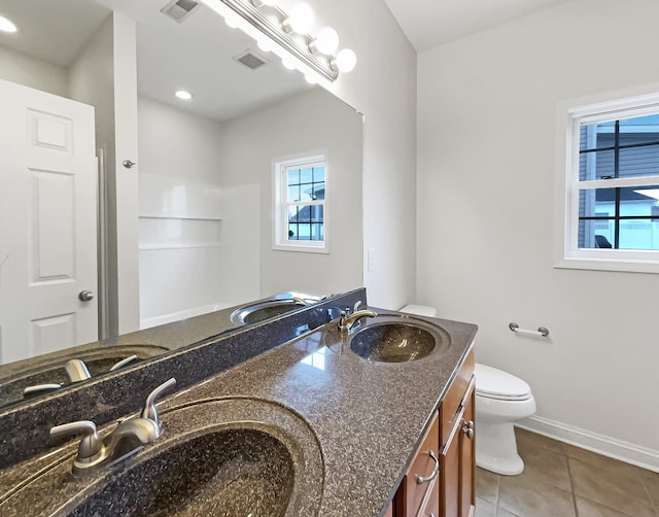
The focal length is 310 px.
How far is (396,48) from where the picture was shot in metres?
2.01

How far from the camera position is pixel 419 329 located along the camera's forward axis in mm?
1372

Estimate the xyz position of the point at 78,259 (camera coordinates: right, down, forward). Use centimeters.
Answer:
(-55, 0, 67)

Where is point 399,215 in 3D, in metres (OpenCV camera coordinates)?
(0.47, -0.29, 2.09)

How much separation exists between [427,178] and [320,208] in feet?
4.21

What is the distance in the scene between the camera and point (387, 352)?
137 cm

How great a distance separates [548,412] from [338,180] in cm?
198

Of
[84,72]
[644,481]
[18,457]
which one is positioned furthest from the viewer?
[644,481]

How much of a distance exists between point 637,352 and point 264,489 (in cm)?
218

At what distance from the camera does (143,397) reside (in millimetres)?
690

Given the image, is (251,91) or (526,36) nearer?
(251,91)

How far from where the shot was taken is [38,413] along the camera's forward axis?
0.55 meters

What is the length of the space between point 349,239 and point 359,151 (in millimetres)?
470

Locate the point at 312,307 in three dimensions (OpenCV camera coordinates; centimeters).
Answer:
(-7, 20, 129)

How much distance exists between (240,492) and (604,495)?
1.91m

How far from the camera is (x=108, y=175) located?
717mm

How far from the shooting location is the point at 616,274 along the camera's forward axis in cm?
175

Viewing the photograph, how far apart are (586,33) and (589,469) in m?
2.45

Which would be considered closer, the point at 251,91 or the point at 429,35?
the point at 251,91

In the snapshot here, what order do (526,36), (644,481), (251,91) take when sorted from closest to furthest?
1. (251,91)
2. (644,481)
3. (526,36)

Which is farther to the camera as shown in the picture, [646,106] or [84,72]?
[646,106]

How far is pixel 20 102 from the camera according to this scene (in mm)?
568

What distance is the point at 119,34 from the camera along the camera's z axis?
2.38 feet
